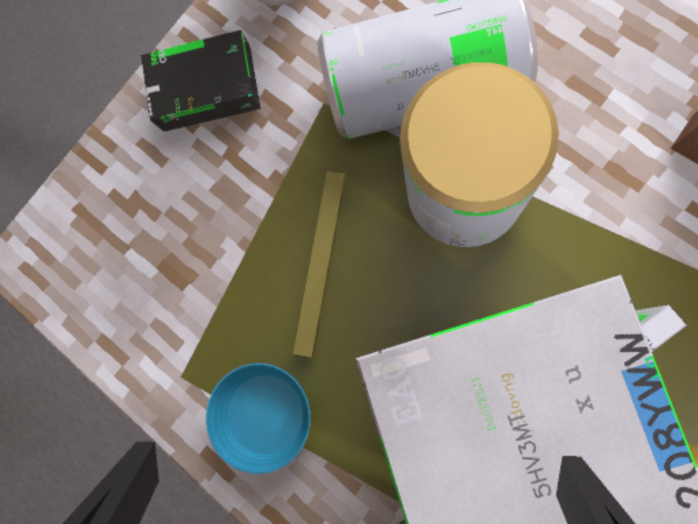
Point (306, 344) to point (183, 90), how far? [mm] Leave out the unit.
188
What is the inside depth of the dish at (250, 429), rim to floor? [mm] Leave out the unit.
17
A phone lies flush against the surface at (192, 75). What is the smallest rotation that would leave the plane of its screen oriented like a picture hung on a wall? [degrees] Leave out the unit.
90
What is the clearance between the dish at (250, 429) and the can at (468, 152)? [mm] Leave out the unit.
123
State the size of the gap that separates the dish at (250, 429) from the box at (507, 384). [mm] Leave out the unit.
58
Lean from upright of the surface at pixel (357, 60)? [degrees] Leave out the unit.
84
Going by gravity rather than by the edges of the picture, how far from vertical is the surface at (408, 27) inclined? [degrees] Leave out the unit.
74
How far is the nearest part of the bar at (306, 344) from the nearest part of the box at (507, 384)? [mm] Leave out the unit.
50
